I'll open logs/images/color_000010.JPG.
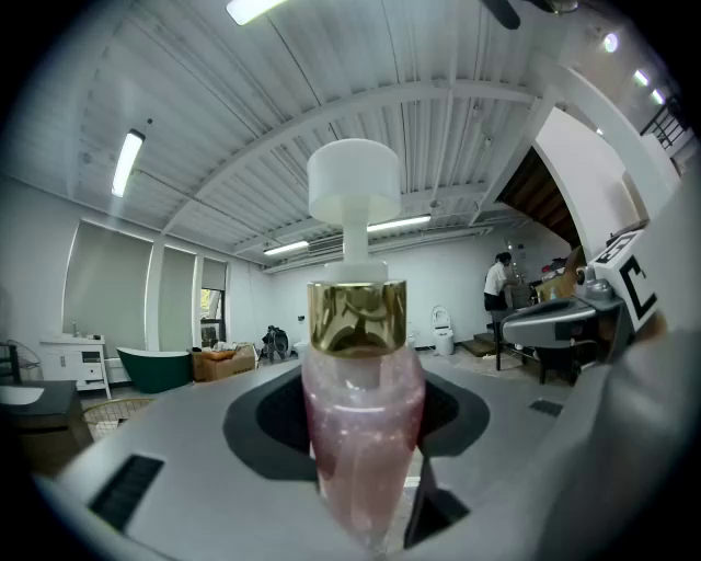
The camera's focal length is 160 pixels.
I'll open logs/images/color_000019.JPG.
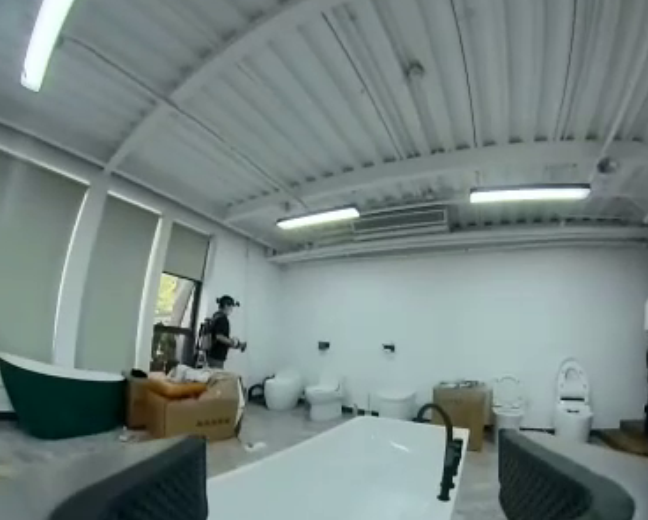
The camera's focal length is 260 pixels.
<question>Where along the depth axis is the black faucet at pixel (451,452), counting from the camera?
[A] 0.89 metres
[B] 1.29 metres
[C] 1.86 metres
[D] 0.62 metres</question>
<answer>D</answer>
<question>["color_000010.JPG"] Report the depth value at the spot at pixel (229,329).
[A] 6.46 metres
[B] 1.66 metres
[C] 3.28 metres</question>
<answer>C</answer>
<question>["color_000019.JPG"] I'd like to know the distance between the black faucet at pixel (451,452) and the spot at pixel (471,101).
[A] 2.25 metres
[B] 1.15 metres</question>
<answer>A</answer>
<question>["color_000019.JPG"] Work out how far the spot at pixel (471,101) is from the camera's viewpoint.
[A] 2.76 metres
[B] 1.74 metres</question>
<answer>B</answer>
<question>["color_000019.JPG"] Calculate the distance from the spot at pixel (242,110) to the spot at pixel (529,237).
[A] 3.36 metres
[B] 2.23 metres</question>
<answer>A</answer>
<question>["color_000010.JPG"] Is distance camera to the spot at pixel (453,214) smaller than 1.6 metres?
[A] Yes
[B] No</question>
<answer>B</answer>
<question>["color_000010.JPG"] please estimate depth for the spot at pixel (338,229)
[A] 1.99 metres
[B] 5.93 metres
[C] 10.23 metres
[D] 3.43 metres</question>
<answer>D</answer>
